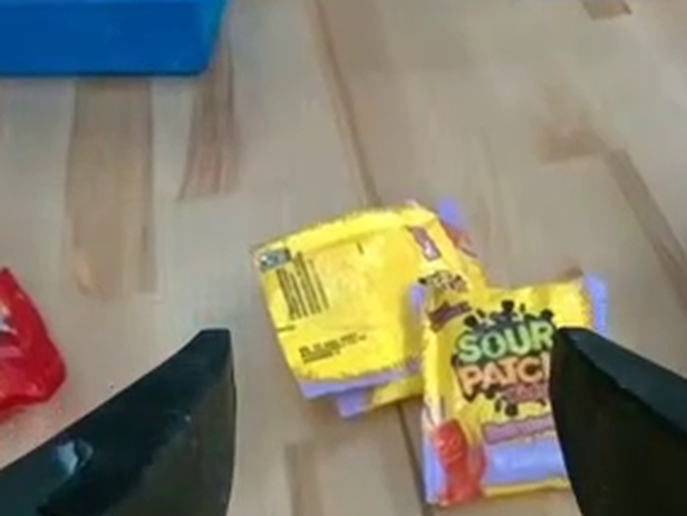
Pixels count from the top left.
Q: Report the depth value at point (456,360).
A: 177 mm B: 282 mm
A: B
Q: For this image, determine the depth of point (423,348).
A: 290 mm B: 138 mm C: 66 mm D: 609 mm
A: A
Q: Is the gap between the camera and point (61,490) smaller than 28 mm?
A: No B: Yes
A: A
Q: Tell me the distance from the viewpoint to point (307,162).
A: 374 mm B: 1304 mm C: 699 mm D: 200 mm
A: A
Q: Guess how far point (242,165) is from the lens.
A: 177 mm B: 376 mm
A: B
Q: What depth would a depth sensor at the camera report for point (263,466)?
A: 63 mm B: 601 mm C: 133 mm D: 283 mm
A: D
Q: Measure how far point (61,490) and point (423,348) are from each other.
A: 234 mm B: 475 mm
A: A
